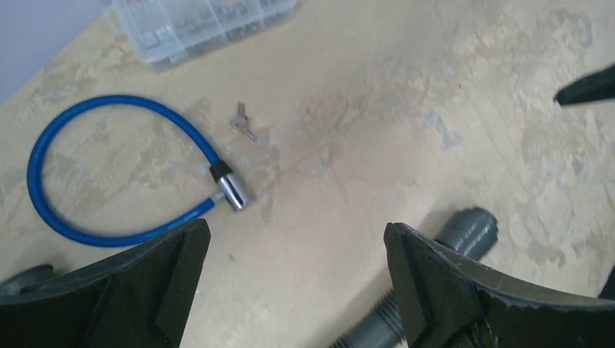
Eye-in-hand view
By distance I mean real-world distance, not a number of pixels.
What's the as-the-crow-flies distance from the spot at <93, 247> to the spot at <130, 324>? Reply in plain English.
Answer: ~13.0 inches
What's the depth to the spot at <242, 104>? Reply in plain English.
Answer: About 15.3 inches.
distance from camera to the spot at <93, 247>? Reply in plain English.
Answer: 13.7 inches.
